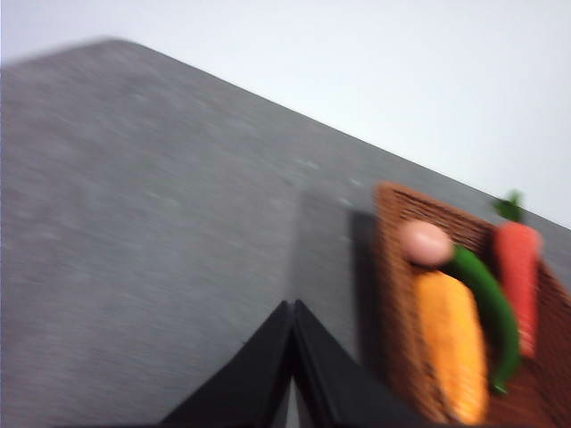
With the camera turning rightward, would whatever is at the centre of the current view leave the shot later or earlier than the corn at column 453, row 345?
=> earlier
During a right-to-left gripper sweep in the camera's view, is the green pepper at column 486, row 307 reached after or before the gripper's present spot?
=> before
